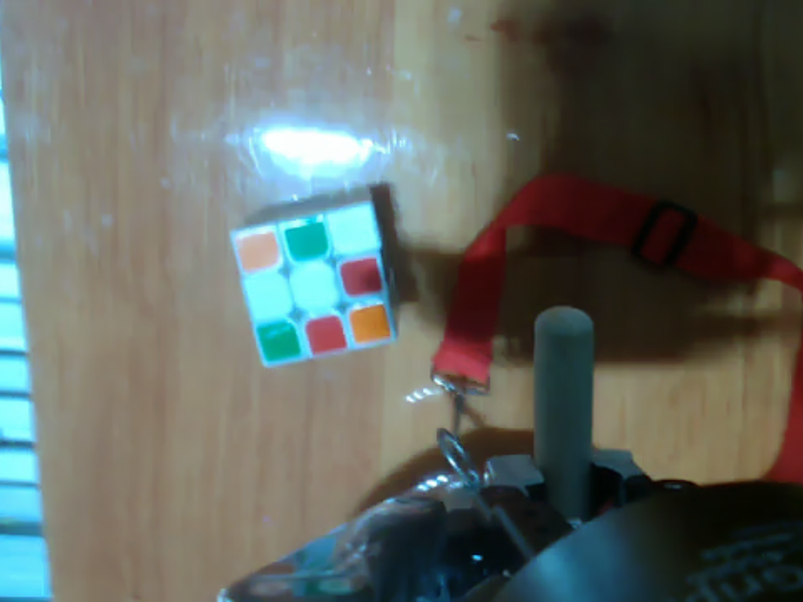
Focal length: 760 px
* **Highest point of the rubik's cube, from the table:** 6 cm
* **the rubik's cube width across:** 5 cm
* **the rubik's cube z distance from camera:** 29 cm
